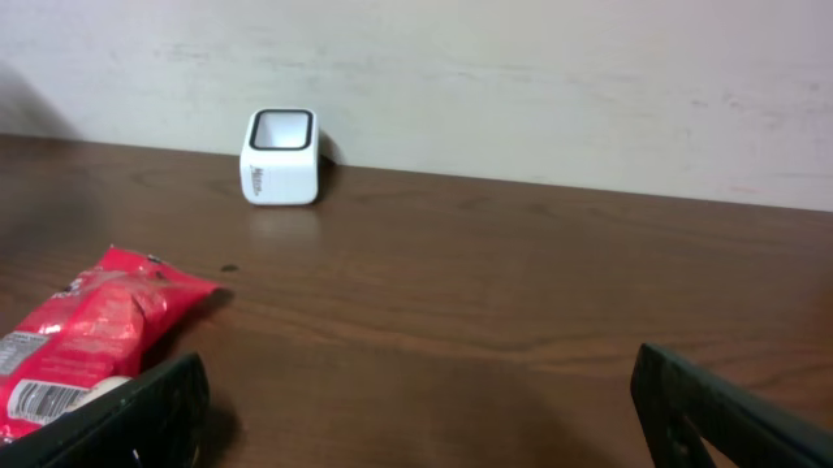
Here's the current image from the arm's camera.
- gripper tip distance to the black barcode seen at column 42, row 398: 25.6 centimetres
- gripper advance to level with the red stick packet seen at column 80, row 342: 13.8 centimetres
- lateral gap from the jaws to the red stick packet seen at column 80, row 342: left 21.1 centimetres
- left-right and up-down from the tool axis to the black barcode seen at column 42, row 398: left 20.7 centimetres and down 11.0 centimetres
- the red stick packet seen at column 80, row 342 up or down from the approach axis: down
